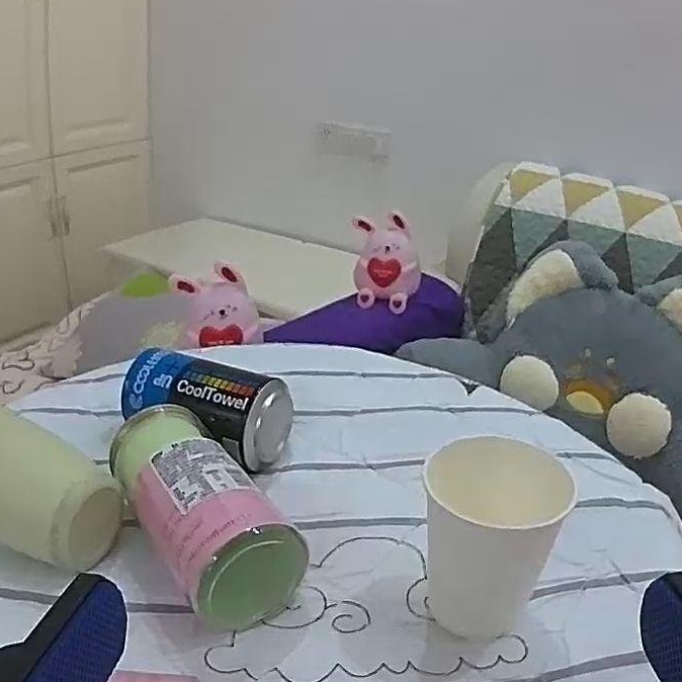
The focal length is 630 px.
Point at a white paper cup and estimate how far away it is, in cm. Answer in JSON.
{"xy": [502, 498], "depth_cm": 31.8}
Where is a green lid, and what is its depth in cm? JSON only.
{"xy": [254, 575], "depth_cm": 29.3}
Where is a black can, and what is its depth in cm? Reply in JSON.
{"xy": [243, 411], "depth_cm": 39.2}
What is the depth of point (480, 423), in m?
0.482
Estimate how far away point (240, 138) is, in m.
1.725
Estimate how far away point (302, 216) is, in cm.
168.7
